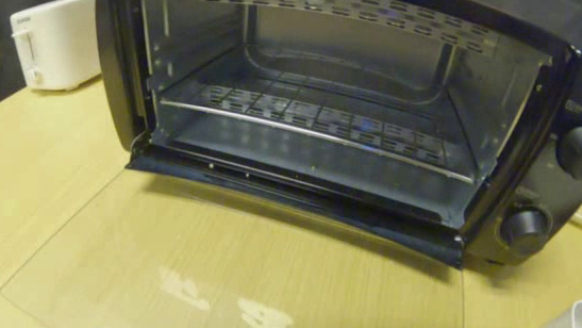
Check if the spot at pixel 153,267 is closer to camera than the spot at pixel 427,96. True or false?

True

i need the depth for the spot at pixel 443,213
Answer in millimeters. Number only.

231

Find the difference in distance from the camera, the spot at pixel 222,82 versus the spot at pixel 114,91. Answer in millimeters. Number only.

101

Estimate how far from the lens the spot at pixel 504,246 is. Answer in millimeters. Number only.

207

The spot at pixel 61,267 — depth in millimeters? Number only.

188

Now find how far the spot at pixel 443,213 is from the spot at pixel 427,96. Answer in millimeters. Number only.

182

